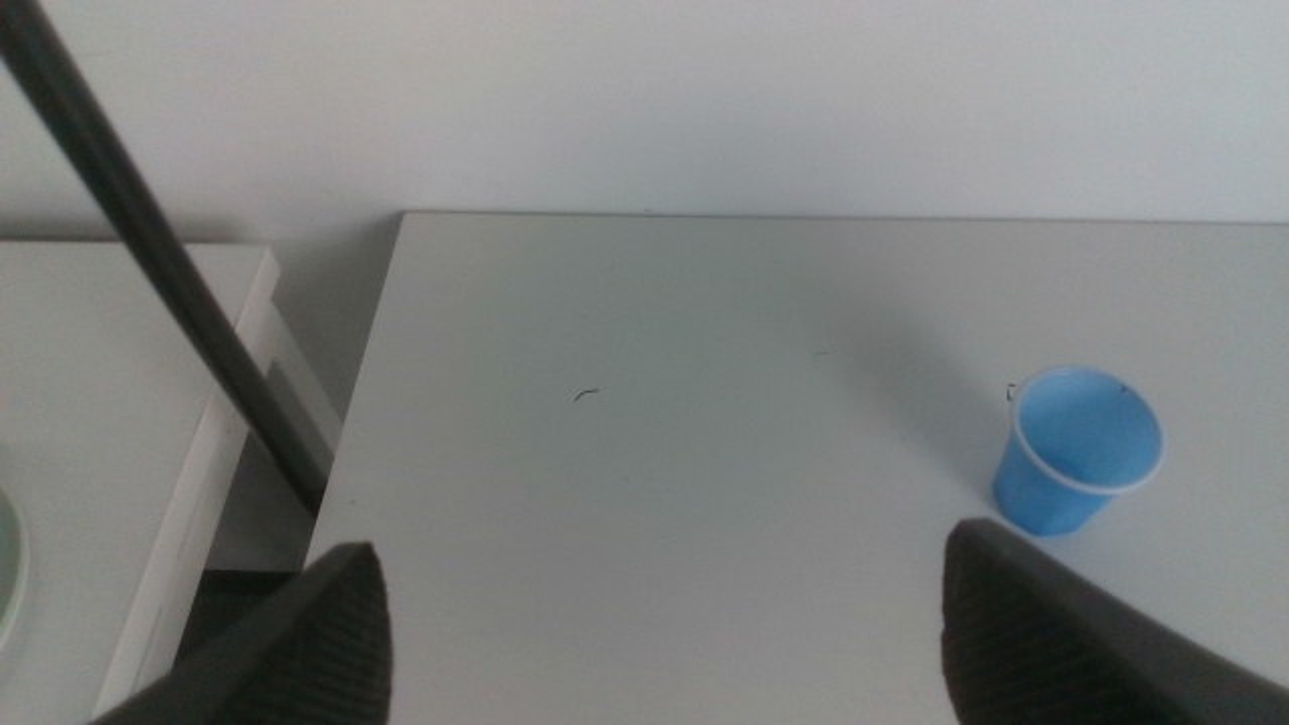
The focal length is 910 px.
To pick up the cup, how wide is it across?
0.091 m
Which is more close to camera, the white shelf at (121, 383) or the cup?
the cup
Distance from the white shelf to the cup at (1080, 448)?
0.566 m
